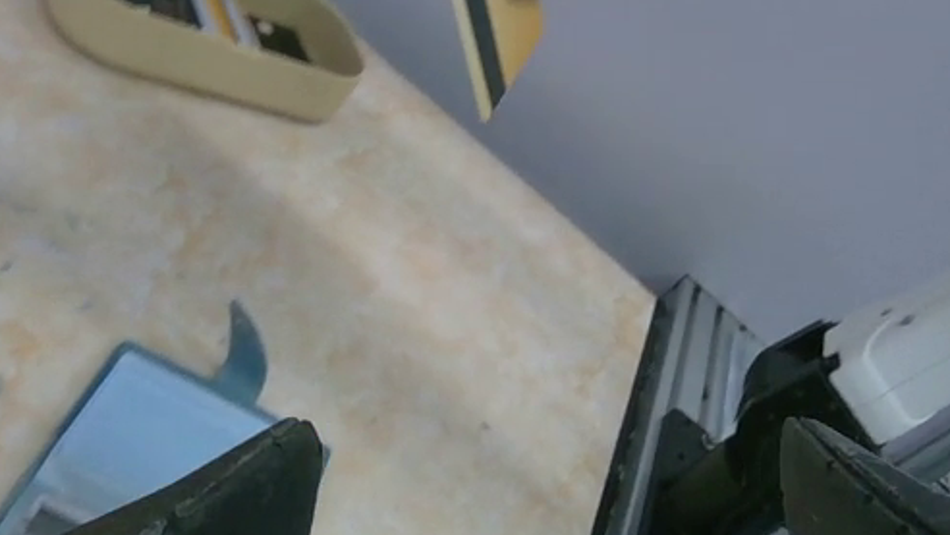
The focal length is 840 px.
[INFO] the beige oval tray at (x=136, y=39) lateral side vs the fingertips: left
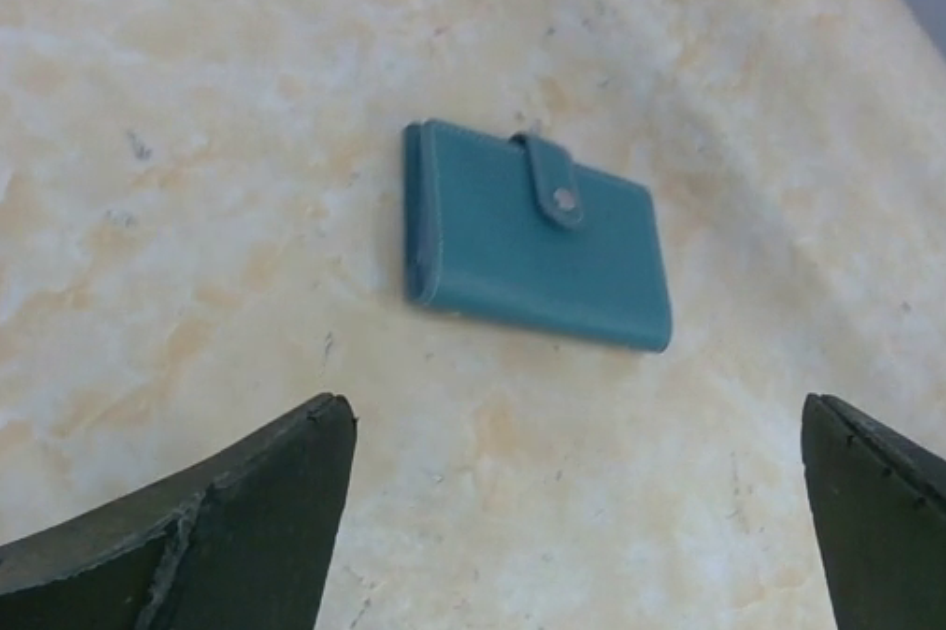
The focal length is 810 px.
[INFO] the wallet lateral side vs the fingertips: left
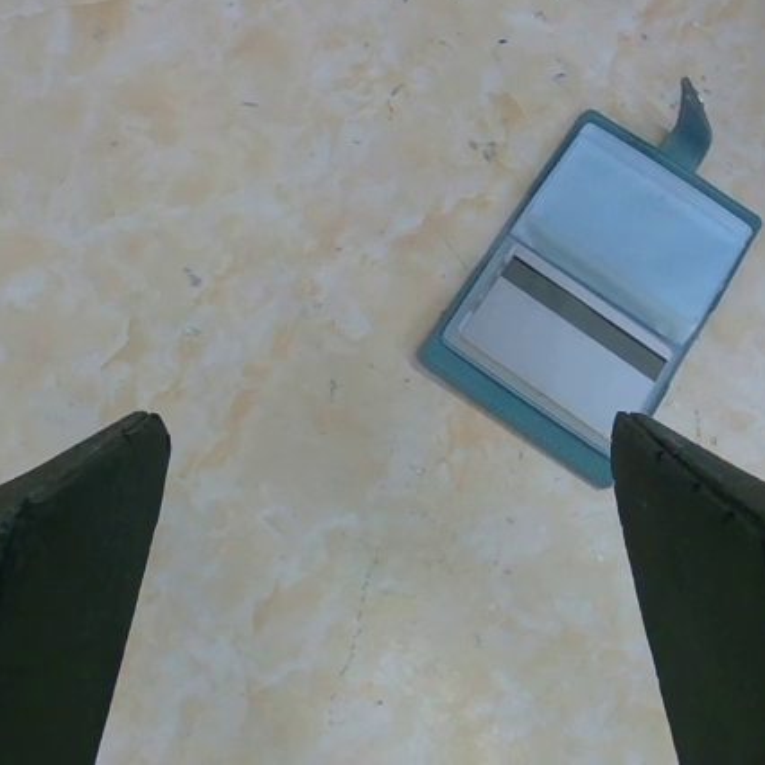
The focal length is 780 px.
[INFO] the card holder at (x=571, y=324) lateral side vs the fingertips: right
